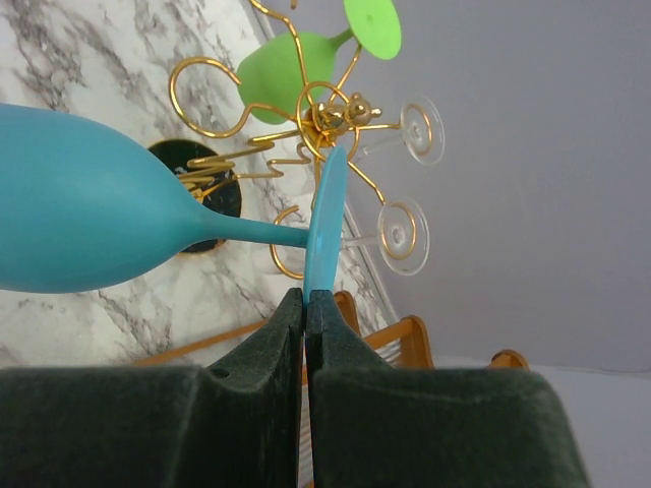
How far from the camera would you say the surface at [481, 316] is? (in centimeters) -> 67.2
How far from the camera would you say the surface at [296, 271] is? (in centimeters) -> 64.4
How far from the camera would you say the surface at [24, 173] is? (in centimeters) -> 14.0
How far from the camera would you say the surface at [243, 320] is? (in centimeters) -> 57.4
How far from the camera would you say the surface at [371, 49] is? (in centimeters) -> 34.0
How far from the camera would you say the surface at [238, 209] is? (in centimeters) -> 56.6
